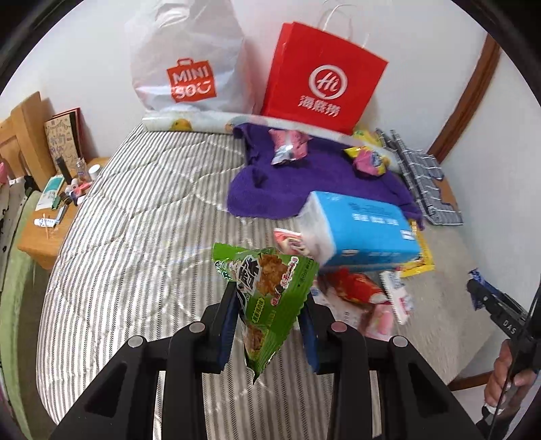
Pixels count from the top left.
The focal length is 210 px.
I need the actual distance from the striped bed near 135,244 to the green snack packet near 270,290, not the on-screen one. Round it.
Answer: Estimated: 19 cm.
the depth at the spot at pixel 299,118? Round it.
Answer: 42 cm.
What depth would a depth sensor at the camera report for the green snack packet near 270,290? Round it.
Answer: Around 9 cm.
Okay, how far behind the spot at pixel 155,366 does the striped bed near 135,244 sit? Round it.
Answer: Roughly 14 cm.
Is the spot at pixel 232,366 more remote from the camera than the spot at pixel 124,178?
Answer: No
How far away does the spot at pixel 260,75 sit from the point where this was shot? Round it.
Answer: 41 cm from the camera.
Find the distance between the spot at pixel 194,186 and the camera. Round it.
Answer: It's 27 cm away.
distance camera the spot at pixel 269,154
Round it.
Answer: Close to 36 cm.
